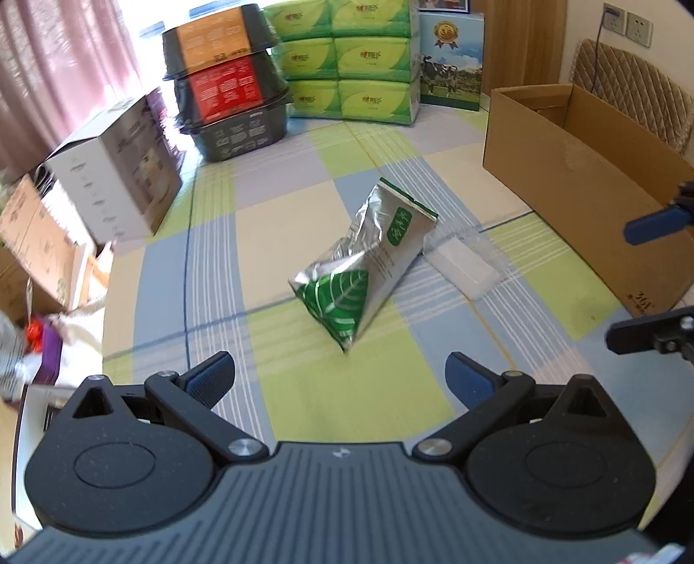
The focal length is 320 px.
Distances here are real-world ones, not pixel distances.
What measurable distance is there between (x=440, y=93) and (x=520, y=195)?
12.31 inches

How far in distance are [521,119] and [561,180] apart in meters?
0.088

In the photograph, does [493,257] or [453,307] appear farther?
[493,257]

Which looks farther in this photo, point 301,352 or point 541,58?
point 541,58

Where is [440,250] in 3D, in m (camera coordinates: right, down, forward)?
(0.111, -0.029, 0.348)

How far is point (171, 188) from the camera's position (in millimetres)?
464

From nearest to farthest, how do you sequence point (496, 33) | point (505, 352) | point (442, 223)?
point (505, 352), point (442, 223), point (496, 33)

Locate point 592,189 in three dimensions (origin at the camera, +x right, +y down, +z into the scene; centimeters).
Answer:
(26.8, -9.3, 25.8)

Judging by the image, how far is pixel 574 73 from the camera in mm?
624

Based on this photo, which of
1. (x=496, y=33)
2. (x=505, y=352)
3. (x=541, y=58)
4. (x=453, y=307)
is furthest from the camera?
(x=541, y=58)

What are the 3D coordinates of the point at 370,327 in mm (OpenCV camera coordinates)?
(28, 48, 301)

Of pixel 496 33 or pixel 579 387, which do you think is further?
pixel 496 33

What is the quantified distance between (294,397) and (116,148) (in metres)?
0.371

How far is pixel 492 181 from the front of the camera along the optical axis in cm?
41.5

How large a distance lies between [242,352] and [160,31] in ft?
4.861

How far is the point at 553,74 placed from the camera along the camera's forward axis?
73.0 centimetres

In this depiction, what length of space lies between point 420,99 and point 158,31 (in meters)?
1.229

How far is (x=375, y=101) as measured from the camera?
0.507 m

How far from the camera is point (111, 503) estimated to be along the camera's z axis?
0.116ft

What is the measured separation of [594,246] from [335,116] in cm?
48.7

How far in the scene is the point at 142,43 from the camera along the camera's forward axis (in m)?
0.877

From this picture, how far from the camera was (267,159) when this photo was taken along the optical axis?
0.508 meters

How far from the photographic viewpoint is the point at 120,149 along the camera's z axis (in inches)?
12.94
